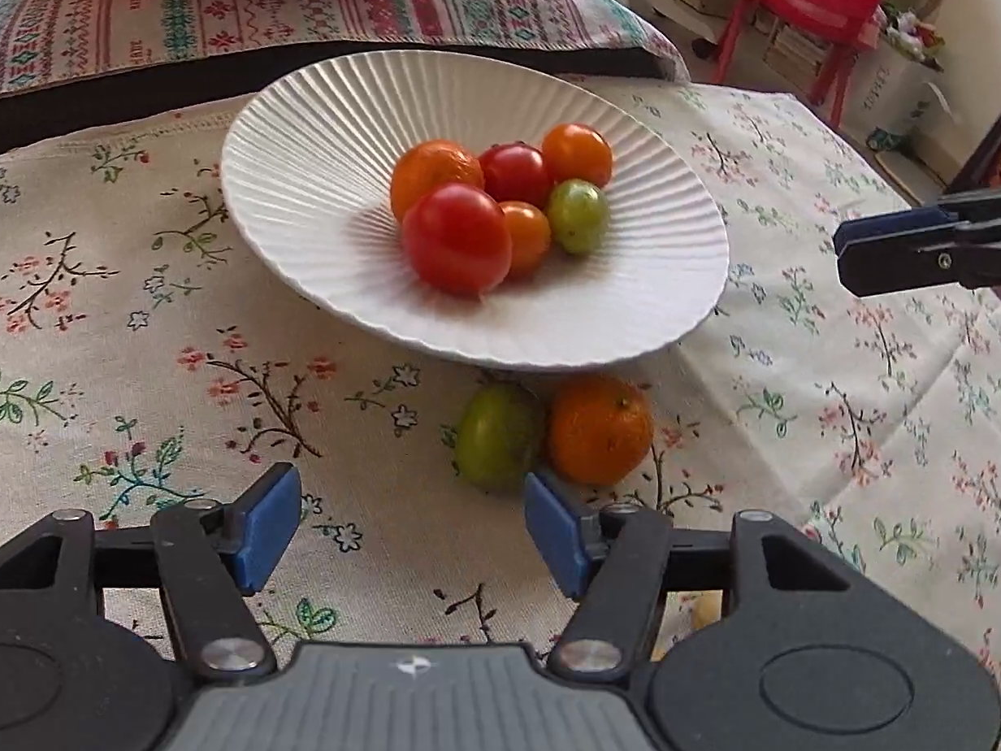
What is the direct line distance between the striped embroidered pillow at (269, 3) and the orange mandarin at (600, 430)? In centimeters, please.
I'd say 30.4 cm.
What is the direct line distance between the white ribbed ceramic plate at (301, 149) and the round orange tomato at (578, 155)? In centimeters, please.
I'd say 12.2 cm.
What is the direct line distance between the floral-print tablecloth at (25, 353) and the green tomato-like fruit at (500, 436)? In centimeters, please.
I'd say 17.7 cm.
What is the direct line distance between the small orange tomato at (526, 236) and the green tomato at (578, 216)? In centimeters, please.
I'd say 2.7 cm.
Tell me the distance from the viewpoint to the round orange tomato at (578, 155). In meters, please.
Somewhere near 0.257 m.
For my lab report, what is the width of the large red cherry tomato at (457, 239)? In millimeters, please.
I'd estimate 36 mm.
